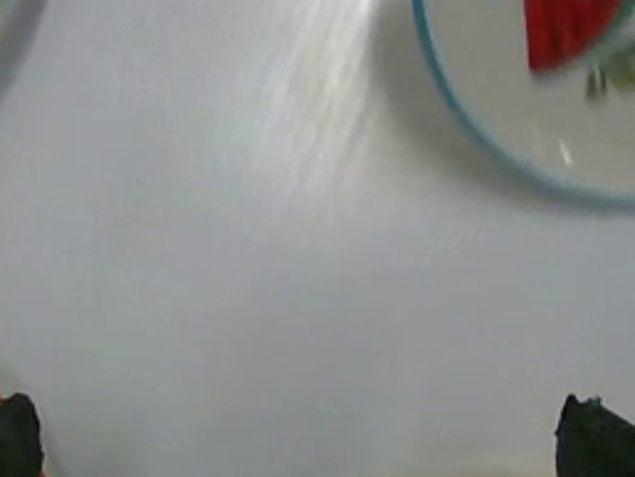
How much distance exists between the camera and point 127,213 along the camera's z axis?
0.32 metres

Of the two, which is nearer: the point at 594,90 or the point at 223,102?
the point at 594,90

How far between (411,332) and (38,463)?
180mm

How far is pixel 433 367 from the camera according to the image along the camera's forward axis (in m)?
0.32

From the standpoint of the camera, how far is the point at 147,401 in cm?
31.6

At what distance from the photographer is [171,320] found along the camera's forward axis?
12.46 inches

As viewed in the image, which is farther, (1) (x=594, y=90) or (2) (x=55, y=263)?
(2) (x=55, y=263)

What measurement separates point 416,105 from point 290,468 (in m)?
0.13

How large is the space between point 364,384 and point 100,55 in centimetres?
13.6

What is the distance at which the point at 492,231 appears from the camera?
31.7 cm

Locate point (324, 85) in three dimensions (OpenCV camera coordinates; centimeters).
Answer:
(0.3, -4.9, 31.7)

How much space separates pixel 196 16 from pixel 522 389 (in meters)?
0.16

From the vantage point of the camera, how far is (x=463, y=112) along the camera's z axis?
0.28 metres

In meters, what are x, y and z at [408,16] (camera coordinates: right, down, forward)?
(0.030, -0.071, 0.318)

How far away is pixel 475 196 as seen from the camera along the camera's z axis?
0.32 m

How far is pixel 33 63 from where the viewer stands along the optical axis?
1.040 ft

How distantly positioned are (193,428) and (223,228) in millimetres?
66

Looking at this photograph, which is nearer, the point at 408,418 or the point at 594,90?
the point at 594,90

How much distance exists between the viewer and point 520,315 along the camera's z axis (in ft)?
1.04

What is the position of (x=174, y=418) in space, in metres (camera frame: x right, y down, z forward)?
(-0.047, 0.059, 0.316)

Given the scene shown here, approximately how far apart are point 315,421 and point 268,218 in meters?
0.07
